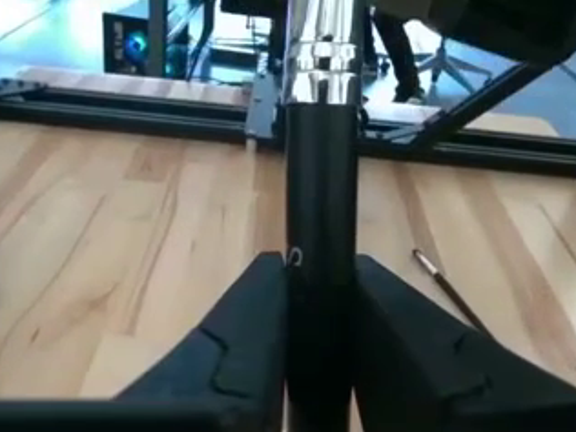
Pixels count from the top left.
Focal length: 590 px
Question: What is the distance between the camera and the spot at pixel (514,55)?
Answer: 0.187m

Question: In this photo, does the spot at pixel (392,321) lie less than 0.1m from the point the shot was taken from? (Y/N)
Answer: Y

